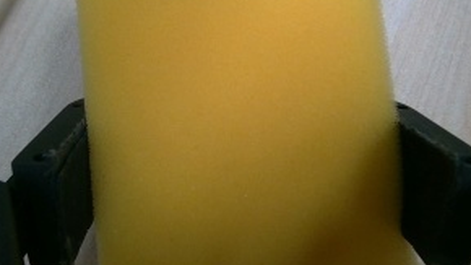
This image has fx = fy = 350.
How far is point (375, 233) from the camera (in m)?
0.08
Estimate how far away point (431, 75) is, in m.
0.12
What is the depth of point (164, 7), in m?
0.08
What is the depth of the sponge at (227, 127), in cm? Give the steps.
Actual span ~ 6.9 cm
Endpoints: (90, 139), (394, 114)
Apparent span = sqrt((394 - 90)**2 + (139 - 114)**2) = 305 px
Distance = focal length * actual span / apparent span = 350 * 6.9 / 305 = 7.9 cm
